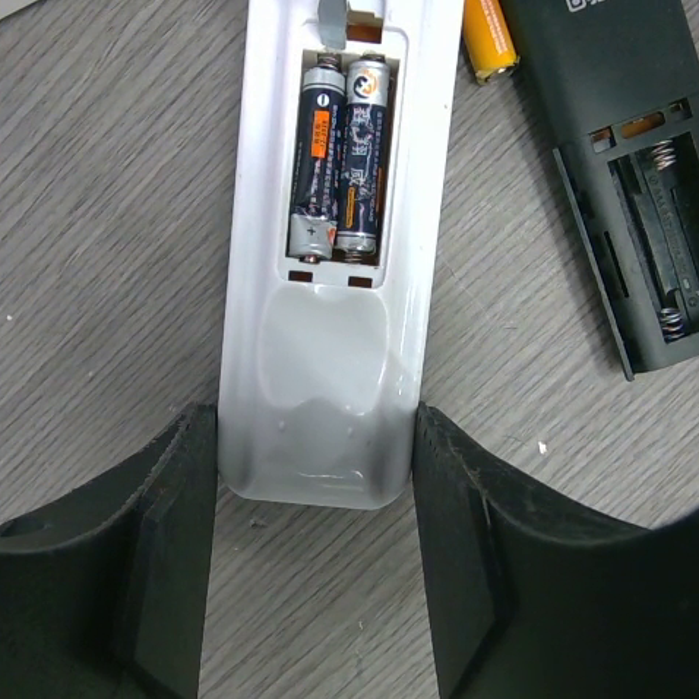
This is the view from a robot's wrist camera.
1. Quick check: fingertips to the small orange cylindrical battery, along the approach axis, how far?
6.3 cm.
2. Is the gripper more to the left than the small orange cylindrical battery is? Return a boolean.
True
